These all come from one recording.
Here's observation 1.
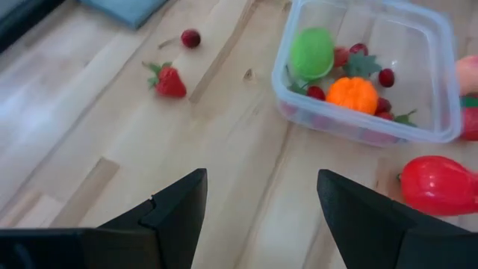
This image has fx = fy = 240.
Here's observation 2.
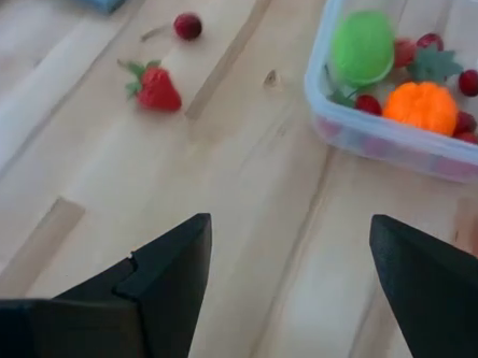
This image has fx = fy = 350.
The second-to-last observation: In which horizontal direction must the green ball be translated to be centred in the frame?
Left.
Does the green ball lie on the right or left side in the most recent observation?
Right.
